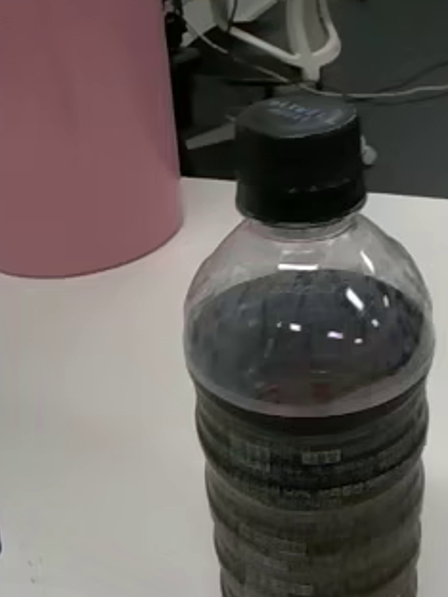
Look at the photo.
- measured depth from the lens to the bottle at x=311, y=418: 18 centimeters
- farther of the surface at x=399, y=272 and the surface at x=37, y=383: the surface at x=37, y=383
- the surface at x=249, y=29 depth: 258 centimeters
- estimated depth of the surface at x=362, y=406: 18 centimeters
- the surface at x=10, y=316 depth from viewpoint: 45 centimeters
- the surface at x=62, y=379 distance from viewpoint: 40 centimeters
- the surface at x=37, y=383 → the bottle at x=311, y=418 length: 24 centimeters
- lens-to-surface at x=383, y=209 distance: 53 centimeters
